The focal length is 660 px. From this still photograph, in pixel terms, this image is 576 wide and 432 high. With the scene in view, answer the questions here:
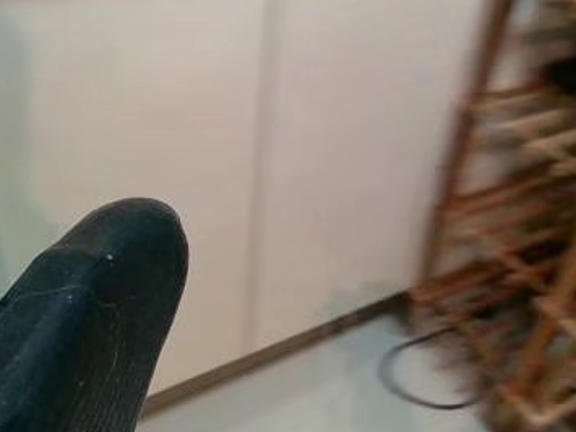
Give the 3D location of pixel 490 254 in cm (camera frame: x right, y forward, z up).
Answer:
(29.5, 94.9, -5.6)

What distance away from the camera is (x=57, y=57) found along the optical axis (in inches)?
20.77

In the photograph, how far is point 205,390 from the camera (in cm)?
96.5

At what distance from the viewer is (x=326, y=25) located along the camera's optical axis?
0.647m

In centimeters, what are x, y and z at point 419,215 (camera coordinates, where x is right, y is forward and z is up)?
(18.5, 92.3, 0.1)

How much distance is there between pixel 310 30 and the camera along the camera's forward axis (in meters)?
0.641

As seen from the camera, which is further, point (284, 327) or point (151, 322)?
point (284, 327)

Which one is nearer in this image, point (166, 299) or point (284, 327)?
point (166, 299)

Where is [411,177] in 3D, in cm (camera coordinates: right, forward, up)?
(16.2, 86.3, 5.0)

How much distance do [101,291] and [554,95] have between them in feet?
2.929

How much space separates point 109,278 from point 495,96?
0.826 meters

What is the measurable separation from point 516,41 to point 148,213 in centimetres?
79.9

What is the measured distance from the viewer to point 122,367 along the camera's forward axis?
0.081 metres

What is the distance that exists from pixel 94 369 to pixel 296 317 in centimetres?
83.9

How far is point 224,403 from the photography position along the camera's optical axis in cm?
95.2

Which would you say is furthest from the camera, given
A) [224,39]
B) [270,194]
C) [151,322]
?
[270,194]

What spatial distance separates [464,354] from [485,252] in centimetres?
17.8

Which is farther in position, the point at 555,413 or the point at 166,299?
the point at 555,413

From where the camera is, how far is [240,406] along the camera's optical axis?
37.39 inches

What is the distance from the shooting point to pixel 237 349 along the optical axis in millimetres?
878

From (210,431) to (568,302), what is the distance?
1.637 ft

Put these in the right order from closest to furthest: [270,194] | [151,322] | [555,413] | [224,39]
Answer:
[151,322] → [224,39] → [270,194] → [555,413]

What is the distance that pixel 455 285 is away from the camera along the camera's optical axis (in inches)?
39.21
